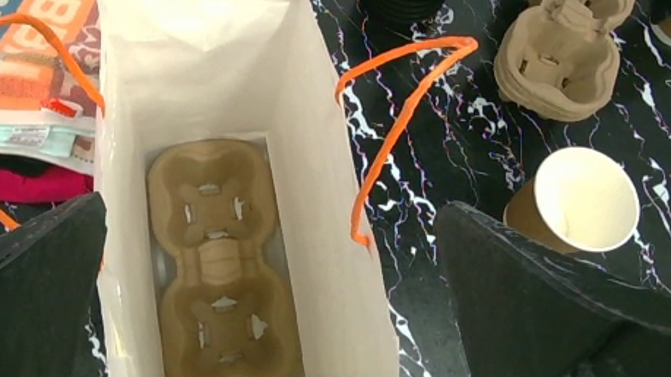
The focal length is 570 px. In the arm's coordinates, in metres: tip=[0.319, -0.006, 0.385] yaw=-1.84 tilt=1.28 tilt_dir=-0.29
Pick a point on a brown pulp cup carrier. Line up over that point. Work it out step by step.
Brown pulp cup carrier: at (228, 330)
Where the gripper would land: (247, 335)
Offset right in the image ~ -0.016 m
Offset up in the image ~ 0.003 m
Image right, in the arm's axes = (cos(yaw), sin(yaw)) = (cos(-1.84), sin(-1.84)) = (-0.266, -0.964)
Image up, in the arm's axes = (-sin(yaw), cos(yaw)) = (0.964, -0.266)
Move = offset right * image right + offset up * image up = -0.016 * (-0.266, -0.964) + 0.003 * (0.964, -0.266) = (0.007, 0.015) m
Goal = tip + move = (0.319, -0.006) + (0.007, 0.015) = (0.326, 0.009) m
Distance to move = sqrt(0.007**2 + 0.015**2) = 0.017 m
Already lined up (within 0.02 m)? 0.017 < 0.02, so yes
